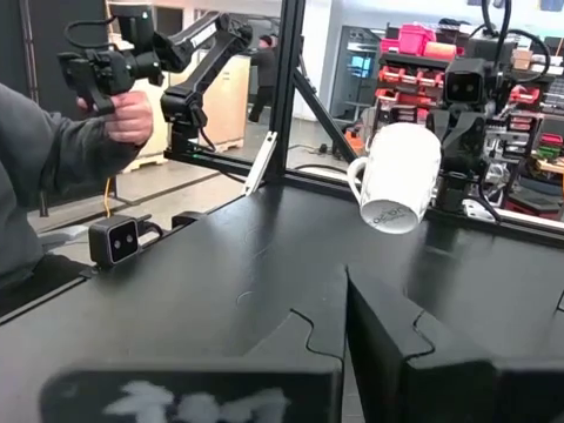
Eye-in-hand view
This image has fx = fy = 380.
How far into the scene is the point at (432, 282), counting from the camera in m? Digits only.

0.476

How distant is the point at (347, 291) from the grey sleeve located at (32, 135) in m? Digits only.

0.751

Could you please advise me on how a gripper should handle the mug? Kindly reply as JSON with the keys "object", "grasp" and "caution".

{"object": "white mug", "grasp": "Hold it firmly but gently by the handle or around the body.", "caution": "It is tipped with one end facing down, so keep a secure hold and lower it slowly to avoid dropping it."}

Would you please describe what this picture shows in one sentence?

A white mug is held up by a robot arm over a black work surface, while a person on the left grips a black arm-like device, with shelves of red bins in the background.

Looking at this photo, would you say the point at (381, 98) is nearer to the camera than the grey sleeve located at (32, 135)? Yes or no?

no

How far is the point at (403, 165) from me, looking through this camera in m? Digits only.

0.410

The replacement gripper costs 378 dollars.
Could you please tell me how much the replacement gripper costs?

378 dollars.

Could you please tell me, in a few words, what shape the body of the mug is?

Roughly cylindrical.

